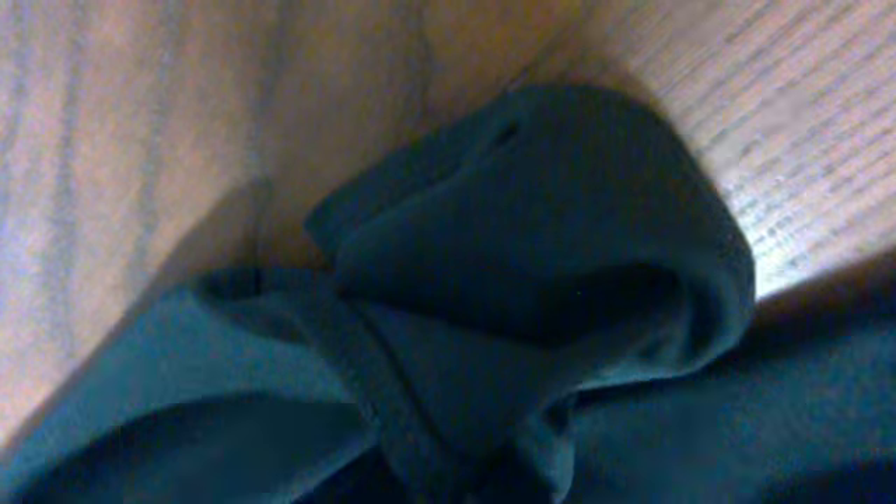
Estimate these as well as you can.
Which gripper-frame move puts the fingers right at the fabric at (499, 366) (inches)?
0.4 inches to the right, 0.7 inches up and 0.2 inches back
